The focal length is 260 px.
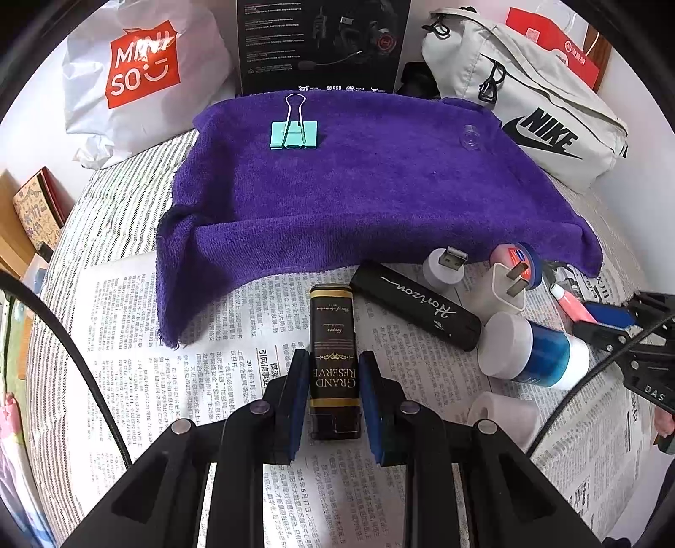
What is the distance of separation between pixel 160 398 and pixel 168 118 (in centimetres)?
28.3

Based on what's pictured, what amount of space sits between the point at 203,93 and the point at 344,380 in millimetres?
325

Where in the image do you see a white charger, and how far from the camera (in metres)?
[504,287], 0.122 metres

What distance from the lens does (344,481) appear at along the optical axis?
0.097 meters

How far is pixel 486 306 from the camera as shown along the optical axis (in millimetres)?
129

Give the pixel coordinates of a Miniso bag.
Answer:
(139, 72)

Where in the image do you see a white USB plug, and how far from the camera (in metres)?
(445, 266), 0.131 metres

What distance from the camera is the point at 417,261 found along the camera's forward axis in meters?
0.152

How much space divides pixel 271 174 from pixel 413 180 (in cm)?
11.5

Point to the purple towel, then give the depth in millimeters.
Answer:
[359, 190], 180 millimeters

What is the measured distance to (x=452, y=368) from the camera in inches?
5.00

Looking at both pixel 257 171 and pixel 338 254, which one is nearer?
pixel 338 254

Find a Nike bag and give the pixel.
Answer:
[535, 110]

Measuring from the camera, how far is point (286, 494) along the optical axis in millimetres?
91

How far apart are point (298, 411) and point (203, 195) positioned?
0.133 meters

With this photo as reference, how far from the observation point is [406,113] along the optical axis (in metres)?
0.237

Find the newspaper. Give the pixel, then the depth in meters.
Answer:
(236, 329), 0.131 meters

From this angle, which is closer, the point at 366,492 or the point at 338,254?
the point at 366,492

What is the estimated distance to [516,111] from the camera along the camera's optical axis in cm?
20.9

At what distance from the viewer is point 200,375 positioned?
117 millimetres

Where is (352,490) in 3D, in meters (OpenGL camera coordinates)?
(0.009, -0.092, -0.094)

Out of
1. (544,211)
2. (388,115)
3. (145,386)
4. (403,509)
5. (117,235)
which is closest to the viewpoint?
(403,509)

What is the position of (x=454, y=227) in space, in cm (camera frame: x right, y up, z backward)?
(6.7, 3.6, -13.0)
